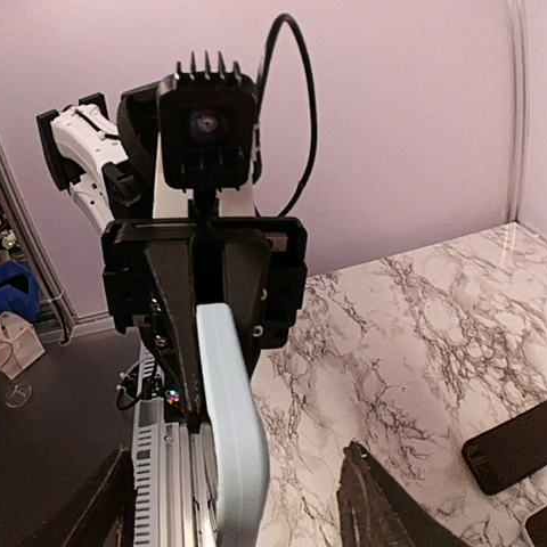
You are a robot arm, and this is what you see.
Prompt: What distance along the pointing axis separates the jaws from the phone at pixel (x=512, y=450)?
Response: 14.7 centimeters.

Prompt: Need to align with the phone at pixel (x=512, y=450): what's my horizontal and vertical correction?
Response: 31.4 centimeters right, 24.0 centimeters down.

